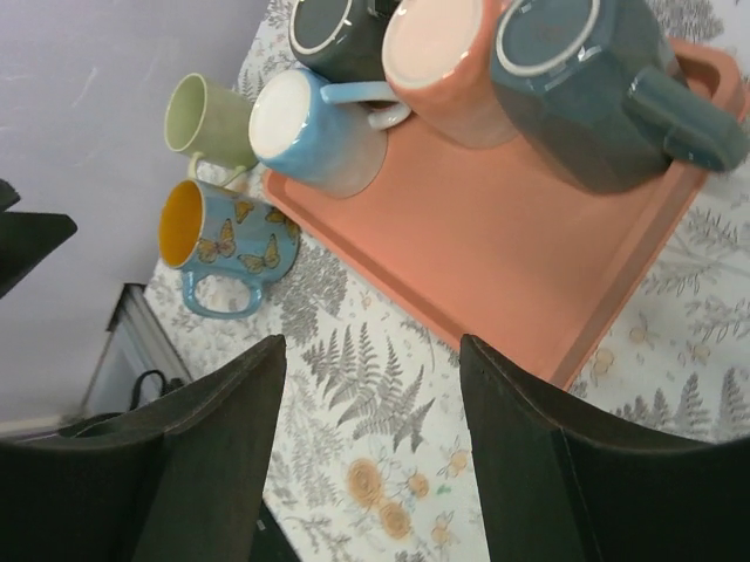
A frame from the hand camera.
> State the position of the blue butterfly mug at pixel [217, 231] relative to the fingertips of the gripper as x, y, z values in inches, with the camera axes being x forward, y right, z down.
[10.2, -5.5, -2.7]
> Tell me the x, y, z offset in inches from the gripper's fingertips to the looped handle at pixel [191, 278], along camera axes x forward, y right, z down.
[10.8, -6.6, -1.0]
